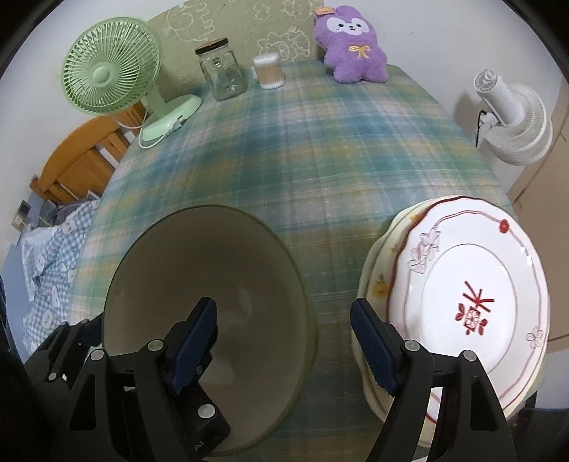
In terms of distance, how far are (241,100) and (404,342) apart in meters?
0.47

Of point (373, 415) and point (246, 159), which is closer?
point (373, 415)

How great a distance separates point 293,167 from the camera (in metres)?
0.25

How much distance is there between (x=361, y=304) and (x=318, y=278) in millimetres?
88

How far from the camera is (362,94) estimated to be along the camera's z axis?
1.019ft

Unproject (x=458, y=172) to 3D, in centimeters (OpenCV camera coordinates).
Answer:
(22.7, -9.2, 20.4)

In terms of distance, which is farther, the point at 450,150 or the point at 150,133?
the point at 150,133

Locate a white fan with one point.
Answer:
[512, 117]

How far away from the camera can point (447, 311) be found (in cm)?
12.5

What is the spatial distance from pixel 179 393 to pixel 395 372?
0.261ft

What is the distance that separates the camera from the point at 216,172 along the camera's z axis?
10.90 inches

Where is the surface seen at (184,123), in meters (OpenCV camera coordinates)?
(-0.211, -0.255, 0.382)

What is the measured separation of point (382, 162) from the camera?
0.23m

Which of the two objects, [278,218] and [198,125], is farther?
[198,125]

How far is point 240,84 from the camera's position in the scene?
1.211 feet

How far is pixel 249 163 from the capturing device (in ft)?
0.89

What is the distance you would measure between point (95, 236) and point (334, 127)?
44.0 cm

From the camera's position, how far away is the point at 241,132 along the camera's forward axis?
12.20 inches
